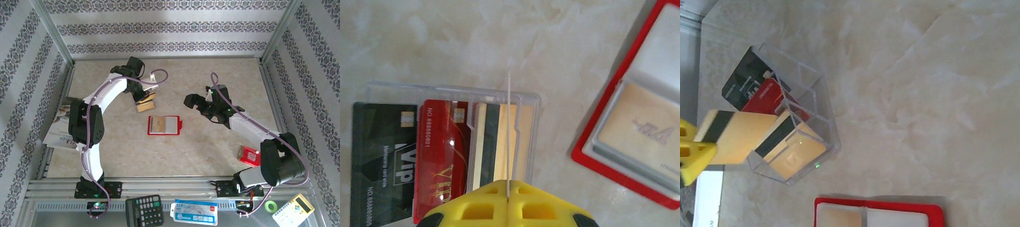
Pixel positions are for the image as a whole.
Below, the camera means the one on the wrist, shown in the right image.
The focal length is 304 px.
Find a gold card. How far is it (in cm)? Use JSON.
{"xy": [750, 135], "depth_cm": 27.7}
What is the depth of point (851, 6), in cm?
31.0
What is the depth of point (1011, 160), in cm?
18.8
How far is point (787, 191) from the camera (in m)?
0.371
